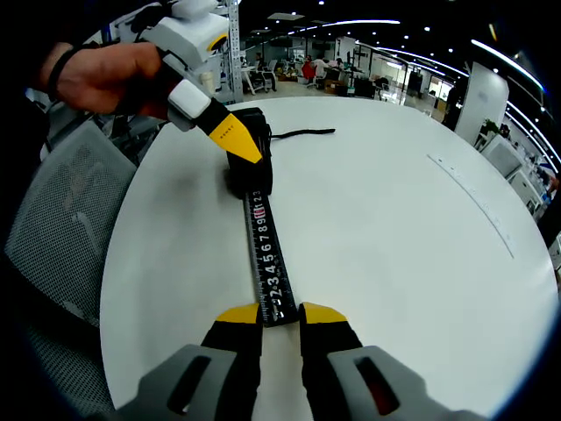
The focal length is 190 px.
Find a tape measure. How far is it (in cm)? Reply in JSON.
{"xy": [279, 309], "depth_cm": 10.8}
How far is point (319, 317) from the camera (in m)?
0.09
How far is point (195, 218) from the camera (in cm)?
18.4
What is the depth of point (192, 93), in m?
0.11
